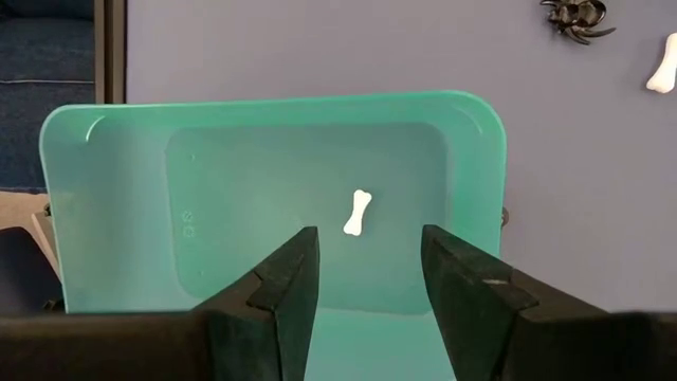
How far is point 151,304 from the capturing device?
22.1 centimetres

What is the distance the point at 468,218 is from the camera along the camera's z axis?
169 mm

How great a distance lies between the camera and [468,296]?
76 mm

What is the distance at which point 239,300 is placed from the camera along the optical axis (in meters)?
0.064

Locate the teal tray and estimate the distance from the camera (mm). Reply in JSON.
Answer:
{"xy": [126, 212], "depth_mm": 204}

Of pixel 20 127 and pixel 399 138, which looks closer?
pixel 399 138

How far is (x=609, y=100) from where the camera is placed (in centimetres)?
16.0

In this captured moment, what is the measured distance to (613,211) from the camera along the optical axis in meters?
0.166

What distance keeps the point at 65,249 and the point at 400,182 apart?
17.1 centimetres

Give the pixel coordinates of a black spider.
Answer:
(577, 16)

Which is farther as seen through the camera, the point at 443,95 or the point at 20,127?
the point at 20,127

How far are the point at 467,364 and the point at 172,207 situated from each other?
0.635ft

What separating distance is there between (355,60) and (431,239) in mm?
120

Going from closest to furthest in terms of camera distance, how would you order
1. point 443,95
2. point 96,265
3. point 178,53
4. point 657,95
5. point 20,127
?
point 443,95, point 657,95, point 96,265, point 178,53, point 20,127

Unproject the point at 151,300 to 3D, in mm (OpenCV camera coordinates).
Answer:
(-118, 70, 221)

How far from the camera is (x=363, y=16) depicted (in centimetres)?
17.8

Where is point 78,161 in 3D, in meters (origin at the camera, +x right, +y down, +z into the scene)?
(-0.123, -0.014, 0.164)

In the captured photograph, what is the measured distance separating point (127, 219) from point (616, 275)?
10.53 inches

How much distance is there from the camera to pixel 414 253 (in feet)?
0.626
